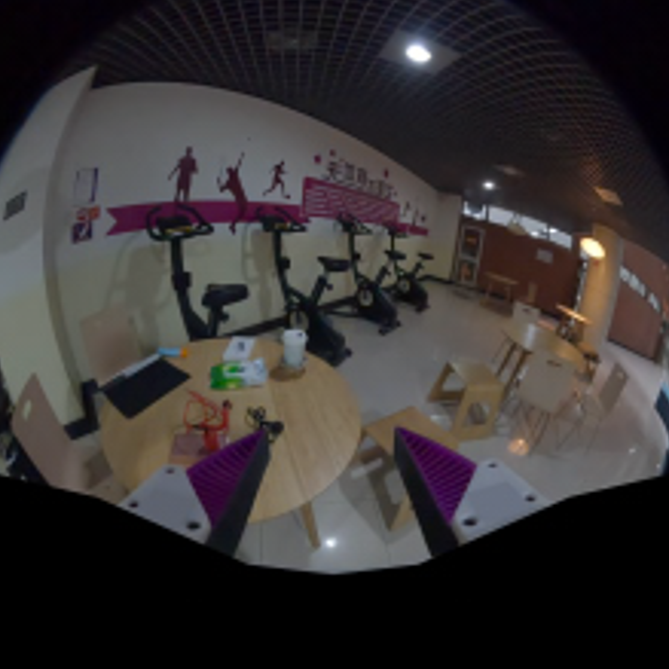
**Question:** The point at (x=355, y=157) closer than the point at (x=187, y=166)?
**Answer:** nope

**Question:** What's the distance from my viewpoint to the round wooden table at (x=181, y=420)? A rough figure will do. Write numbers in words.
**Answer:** two feet

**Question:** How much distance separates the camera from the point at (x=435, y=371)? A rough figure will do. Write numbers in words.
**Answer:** nine feet

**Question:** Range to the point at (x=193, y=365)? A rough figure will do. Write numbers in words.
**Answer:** three feet

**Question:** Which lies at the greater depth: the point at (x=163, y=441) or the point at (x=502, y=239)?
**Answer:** the point at (x=502, y=239)

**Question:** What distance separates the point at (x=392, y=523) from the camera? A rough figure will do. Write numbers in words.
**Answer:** four feet

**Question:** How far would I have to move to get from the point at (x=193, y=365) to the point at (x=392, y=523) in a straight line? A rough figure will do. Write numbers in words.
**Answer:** four feet

